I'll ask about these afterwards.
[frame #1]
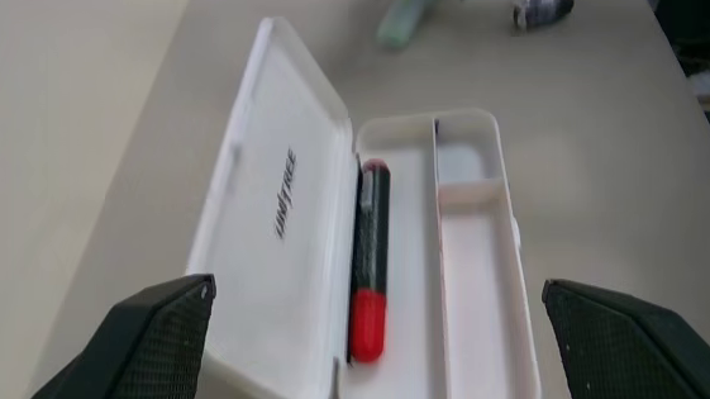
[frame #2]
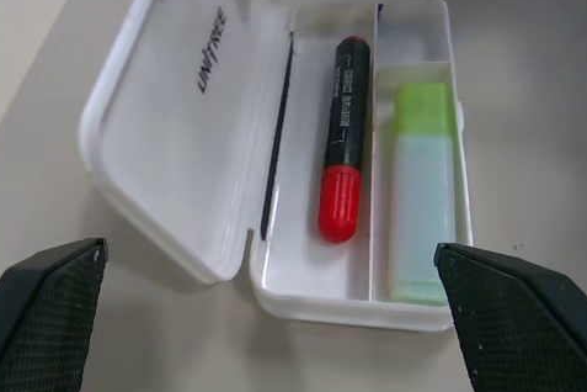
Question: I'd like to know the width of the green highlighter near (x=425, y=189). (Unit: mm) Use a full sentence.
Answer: Width-wise, the green highlighter near (x=425, y=189) comes in at 24 mm.

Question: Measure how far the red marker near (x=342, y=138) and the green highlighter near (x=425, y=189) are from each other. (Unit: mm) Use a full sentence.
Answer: A string stretched from the red marker near (x=342, y=138) to the green highlighter near (x=425, y=189) would measure 41 mm.

